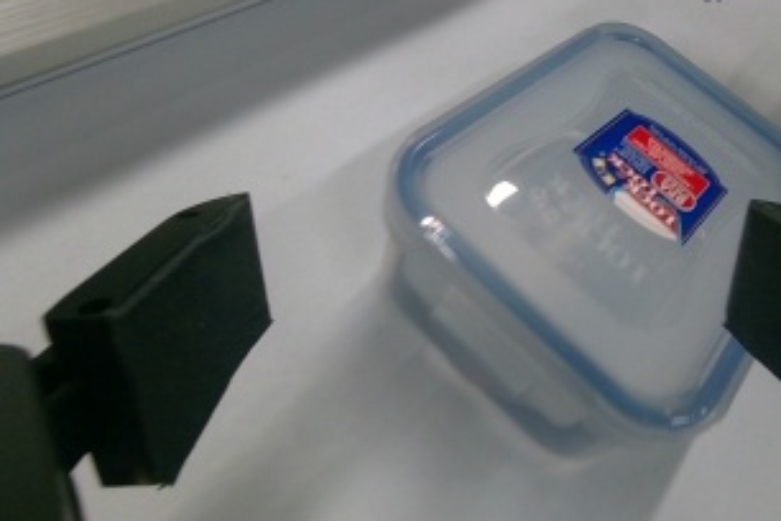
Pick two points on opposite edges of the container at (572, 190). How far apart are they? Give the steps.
Real size ≈ 12.4 cm
Opposite edges: (479, 385), (714, 83)
Size in the image = √((714 - 479)² + (385 - 83)²) = 383 px
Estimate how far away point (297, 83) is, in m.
0.20
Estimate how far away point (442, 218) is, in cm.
12.5
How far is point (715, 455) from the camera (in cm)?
16.7
